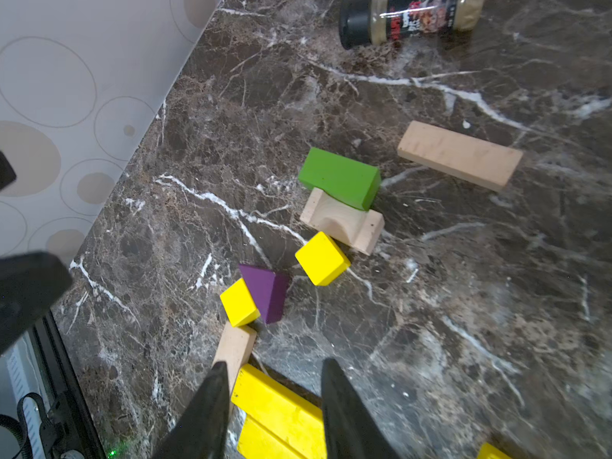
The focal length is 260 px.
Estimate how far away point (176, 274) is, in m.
0.310
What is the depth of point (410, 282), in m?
0.201
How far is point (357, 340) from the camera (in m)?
0.210
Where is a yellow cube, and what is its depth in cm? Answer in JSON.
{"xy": [323, 260], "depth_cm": 20.4}
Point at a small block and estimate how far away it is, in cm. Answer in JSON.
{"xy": [348, 178], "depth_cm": 20.7}
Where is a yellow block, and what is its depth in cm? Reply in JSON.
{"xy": [284, 413], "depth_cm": 21.0}
